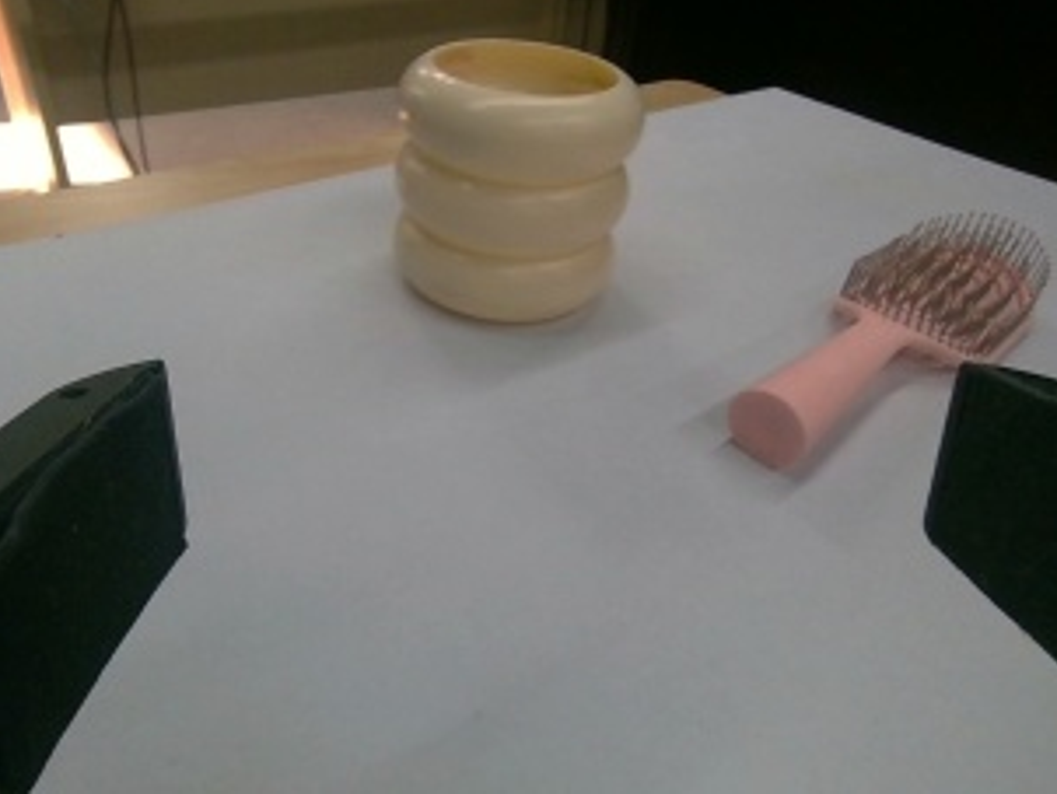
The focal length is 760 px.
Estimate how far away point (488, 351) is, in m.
0.318
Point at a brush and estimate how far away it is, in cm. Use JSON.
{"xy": [897, 327], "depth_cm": 31.8}
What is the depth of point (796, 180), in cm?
49.4
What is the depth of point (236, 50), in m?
1.443
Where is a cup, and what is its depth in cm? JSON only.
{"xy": [519, 183], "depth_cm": 29.3}
